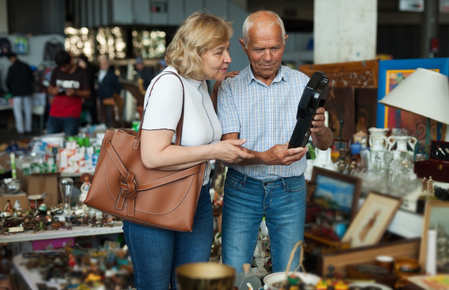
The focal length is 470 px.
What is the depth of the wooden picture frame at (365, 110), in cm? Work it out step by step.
Edge pixels: (365, 88), (365, 132)
Real span: about 32.8 cm
Span in pixels = 132 - 88 = 44 px
Distance from the camera = focal length * real span / span in pixels = 470 * 32.8 / 44 = 350.4 cm
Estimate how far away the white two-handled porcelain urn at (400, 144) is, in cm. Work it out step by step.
Edge pixels: (385, 140), (417, 141)
Real span: about 21.0 cm
Span in pixels = sqrt((417 - 385)^2 + (141 - 140)^2) = 32 px
Distance from the camera = focal length * real span / span in pixels = 470 * 21.0 / 32 = 308.4 cm
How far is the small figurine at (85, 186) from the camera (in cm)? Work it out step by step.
Edge pixels: (88, 172), (79, 201)
Real span: about 22.4 cm
Span in pixels = sqrt((88 - 79)^2 + (201 - 172)^2) = 30 px
Distance from the camera = focal length * real span / span in pixels = 470 * 22.4 / 30 = 350.9 cm
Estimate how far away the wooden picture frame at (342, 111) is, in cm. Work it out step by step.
Edge pixels: (341, 87), (343, 140)
Real span: about 40.0 cm
Span in pixels = sqrt((343 - 341)^2 + (140 - 87)^2) = 53 px
Distance from the camera = focal length * real span / span in pixels = 470 * 40.0 / 53 = 354.7 cm
